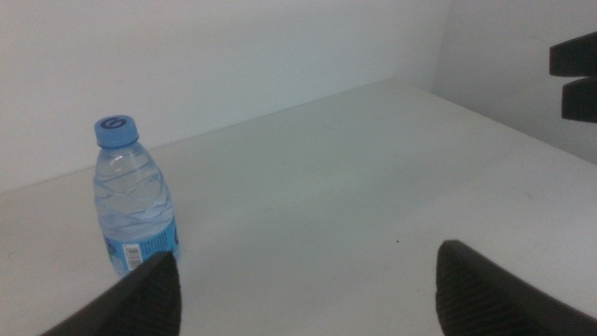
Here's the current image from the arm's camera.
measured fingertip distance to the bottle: 28 cm
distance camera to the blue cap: 35 cm
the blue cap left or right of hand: left
